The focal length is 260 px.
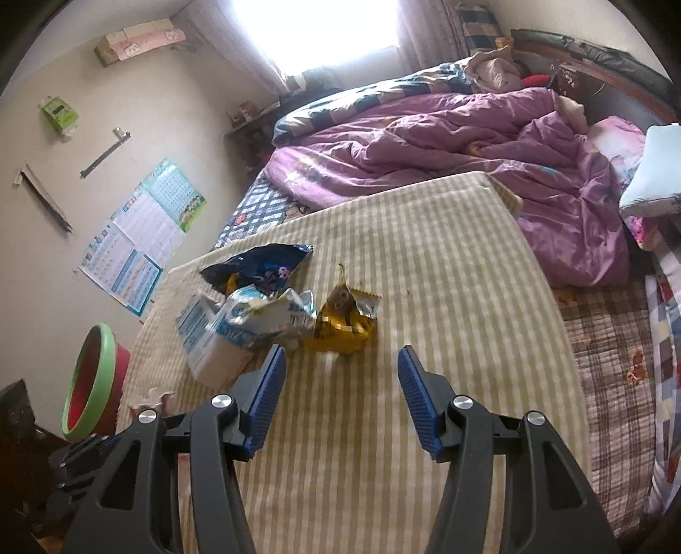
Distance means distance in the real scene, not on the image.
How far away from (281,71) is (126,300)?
249.0 centimetres

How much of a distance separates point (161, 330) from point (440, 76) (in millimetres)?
1722

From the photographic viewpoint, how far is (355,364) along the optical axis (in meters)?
0.19

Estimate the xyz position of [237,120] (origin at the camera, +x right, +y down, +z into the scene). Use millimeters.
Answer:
(-1164, -1874, 2337)

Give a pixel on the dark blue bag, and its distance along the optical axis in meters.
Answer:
(260, 266), 0.258 meters

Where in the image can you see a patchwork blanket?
[617,362]

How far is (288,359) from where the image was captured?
21.7 centimetres

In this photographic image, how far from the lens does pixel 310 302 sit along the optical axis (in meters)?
0.23

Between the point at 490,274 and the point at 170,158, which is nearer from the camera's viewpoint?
the point at 490,274

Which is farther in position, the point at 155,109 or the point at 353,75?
the point at 353,75

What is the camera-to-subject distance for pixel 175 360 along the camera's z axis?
279 mm

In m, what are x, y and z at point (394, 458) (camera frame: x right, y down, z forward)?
(0.034, 0.109, 0.139)

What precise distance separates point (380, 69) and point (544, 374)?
9.315ft

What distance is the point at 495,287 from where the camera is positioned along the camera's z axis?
180 millimetres

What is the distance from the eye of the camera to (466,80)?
98.9 cm

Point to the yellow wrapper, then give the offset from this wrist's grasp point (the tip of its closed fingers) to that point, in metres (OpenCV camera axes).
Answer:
(345,320), offset (0.002, -0.013, 0.055)

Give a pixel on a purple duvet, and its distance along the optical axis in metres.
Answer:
(447, 145), 0.737 metres

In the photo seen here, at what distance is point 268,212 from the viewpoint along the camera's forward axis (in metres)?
1.13

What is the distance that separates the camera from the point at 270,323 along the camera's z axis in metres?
0.21

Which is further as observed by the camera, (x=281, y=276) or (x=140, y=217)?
(x=140, y=217)

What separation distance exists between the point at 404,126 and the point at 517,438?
0.98m
